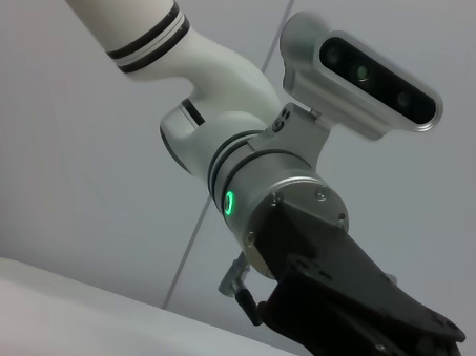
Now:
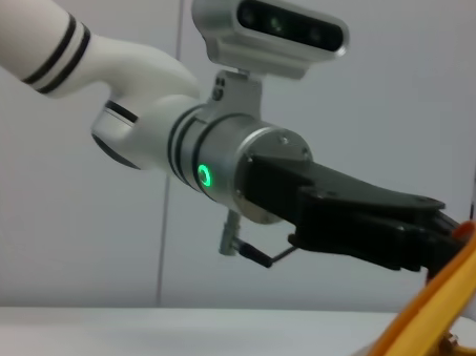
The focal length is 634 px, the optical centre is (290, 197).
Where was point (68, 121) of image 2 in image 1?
[139, 103]
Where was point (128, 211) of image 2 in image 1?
[166, 207]
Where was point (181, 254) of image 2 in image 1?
[203, 266]
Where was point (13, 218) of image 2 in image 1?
[55, 179]
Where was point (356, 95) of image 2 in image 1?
[427, 164]
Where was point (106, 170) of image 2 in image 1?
[159, 161]
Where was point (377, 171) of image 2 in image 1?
[424, 247]
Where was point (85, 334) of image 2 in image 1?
[84, 315]
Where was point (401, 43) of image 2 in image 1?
out of view
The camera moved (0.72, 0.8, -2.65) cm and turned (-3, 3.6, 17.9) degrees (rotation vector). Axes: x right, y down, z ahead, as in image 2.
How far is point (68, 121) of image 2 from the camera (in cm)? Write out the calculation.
In image 1: (139, 103)
Lens distortion: small
With the camera's turn undone = (139, 103) rotated by (3, -3.6, -17.9) degrees = (68, 126)
Parallax in y = 126 - 121 = 5 px, too small to triangulate
Depth ~ 71.0 cm
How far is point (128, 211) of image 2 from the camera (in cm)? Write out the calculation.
In image 1: (166, 207)
Lens distortion: small
With the camera's turn undone = (166, 207) rotated by (3, -3.6, -17.9) degrees = (129, 219)
Parallax in y = 219 - 211 = 8 px, too small to triangulate
Depth ~ 74.9 cm
